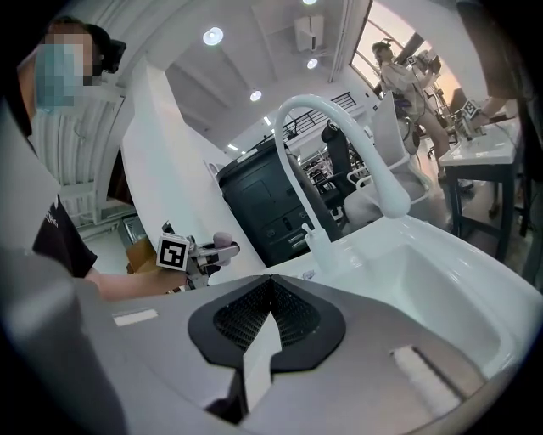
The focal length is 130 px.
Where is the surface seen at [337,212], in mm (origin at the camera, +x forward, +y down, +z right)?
(1314, 21, 711)

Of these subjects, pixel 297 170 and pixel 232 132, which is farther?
pixel 232 132

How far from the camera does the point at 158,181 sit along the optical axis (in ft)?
1.685

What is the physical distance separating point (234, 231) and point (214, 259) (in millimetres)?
402

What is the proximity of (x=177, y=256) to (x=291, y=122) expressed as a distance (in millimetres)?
6389

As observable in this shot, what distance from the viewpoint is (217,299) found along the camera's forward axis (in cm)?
6.3

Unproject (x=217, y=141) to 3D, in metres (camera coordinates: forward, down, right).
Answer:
(4.831, -2.948, -2.313)

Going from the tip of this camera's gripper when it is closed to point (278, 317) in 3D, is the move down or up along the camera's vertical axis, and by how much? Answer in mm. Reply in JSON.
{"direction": "down", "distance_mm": 32}

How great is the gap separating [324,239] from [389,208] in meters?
0.225

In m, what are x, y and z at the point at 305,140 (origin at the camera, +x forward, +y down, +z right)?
(5.211, -3.130, 1.502)

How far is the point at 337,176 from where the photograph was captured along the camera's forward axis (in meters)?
1.008

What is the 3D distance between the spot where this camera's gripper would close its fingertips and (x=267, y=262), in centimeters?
73.0

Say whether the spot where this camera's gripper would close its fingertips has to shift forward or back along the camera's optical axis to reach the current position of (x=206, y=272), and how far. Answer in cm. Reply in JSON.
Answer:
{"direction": "forward", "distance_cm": 16.9}

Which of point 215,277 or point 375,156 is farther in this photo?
point 215,277

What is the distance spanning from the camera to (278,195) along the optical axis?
29.32 inches

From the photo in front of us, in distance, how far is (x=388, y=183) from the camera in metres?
0.079

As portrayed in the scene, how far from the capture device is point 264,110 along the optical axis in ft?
15.750

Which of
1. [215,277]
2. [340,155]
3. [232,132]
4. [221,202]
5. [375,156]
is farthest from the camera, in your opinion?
[232,132]

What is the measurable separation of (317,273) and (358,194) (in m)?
0.667

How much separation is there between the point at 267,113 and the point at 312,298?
21.542 feet

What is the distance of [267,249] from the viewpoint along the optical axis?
0.776 meters

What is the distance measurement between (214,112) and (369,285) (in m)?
6.394

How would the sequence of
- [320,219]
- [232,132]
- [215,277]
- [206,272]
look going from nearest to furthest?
1. [206,272]
2. [215,277]
3. [320,219]
4. [232,132]

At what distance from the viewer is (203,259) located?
0.256 meters

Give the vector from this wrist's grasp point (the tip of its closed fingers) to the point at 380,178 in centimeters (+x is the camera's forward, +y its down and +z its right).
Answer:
(-2.3, -7.9, 9.4)

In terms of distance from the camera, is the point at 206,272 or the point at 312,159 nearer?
the point at 206,272

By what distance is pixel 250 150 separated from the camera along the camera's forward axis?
0.669 m
